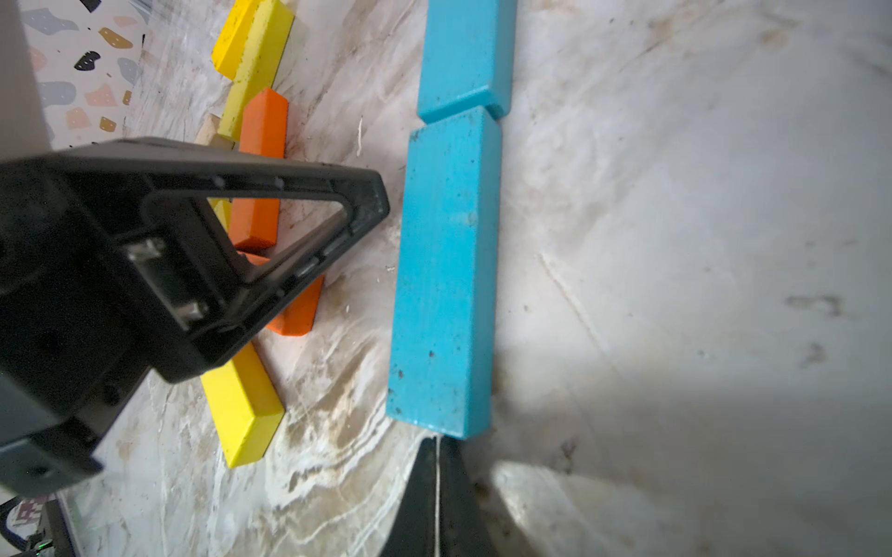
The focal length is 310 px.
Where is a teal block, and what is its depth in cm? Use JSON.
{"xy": [444, 312], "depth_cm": 8.9}
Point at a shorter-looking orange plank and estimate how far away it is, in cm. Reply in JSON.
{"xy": [292, 323], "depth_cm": 13.8}
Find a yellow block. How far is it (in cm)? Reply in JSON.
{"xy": [243, 401], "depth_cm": 14.2}
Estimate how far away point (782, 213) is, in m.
0.064
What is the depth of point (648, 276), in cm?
7.6
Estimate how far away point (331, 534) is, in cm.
11.9
